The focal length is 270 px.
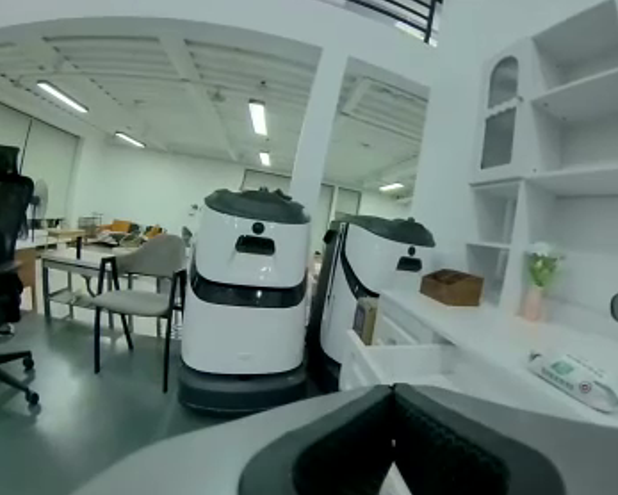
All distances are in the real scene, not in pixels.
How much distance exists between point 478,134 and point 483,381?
1047 mm

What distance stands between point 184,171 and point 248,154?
4.076ft

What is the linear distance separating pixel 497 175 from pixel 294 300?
3.434 ft

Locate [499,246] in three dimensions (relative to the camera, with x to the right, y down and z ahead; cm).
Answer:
(68.0, -1.0, 81.0)

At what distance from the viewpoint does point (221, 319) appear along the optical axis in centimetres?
120.3

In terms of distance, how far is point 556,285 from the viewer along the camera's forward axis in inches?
28.47

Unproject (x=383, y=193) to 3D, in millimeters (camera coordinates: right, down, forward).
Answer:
(1225, -936, 4388)

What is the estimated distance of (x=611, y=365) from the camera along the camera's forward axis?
319 millimetres

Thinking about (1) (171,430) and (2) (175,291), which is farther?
(2) (175,291)

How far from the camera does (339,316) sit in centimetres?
143.7

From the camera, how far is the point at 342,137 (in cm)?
406.3

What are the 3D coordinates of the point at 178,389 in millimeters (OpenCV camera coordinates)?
(-653, 652, 1215)

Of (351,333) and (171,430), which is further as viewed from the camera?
(171,430)

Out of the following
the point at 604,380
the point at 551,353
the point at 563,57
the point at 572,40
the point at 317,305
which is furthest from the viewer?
the point at 317,305

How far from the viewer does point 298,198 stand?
6.497 feet

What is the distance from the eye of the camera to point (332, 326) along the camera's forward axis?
1476 mm

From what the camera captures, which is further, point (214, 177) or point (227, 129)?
point (214, 177)

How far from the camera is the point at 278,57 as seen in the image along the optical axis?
253.5 cm

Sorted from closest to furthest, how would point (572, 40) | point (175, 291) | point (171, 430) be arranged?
point (572, 40)
point (171, 430)
point (175, 291)

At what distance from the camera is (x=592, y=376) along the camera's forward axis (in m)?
0.229

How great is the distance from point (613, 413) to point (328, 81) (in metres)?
2.344

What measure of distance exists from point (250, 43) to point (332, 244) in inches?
72.37

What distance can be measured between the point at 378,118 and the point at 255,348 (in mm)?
3186
